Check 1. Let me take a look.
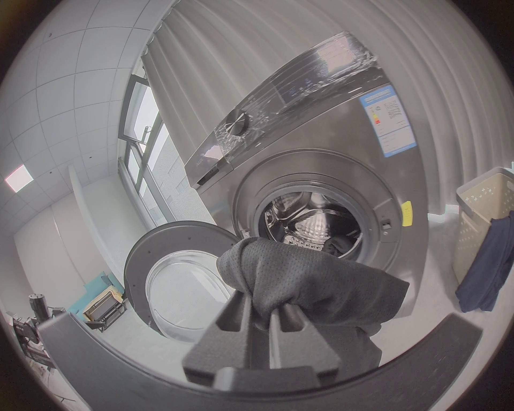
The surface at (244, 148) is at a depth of 30.1 centimetres.
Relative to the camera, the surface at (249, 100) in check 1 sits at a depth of 25.0 centimetres.
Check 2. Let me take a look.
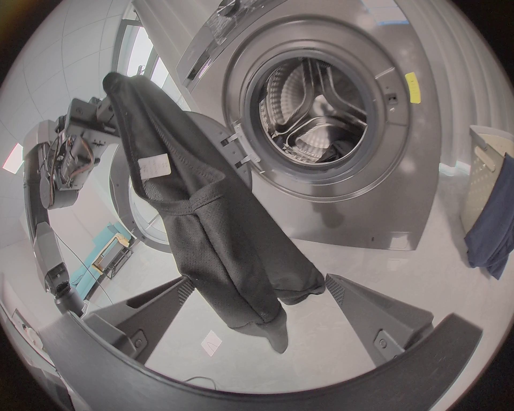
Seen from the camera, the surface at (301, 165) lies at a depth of 41.8 centimetres.
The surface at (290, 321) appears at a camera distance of 35.9 centimetres.
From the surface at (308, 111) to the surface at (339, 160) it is 28.5 centimetres.
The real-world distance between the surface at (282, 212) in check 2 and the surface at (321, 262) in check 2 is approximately 24.7 centimetres.
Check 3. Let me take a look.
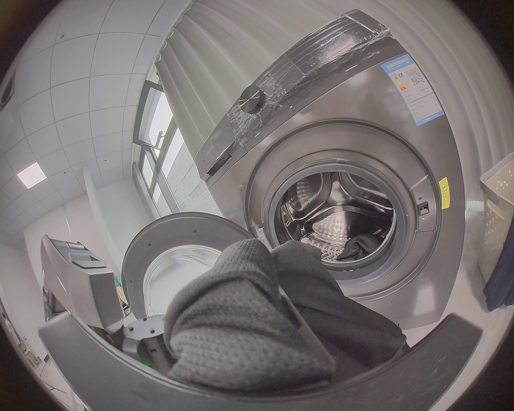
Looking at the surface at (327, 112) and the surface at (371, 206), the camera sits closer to the surface at (327, 112).
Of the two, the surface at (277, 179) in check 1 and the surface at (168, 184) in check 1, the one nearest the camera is the surface at (277, 179) in check 1.
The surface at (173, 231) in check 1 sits 35.3 centimetres from the camera.
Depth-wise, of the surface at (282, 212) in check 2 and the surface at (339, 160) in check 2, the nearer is the surface at (339, 160) in check 2.
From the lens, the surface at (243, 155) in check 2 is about 39.8 centimetres away.
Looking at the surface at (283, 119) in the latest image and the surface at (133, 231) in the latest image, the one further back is the surface at (133, 231) in the latest image.
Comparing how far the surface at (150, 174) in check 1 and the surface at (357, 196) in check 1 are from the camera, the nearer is the surface at (357, 196) in check 1.
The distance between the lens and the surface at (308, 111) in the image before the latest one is 47.7 centimetres.
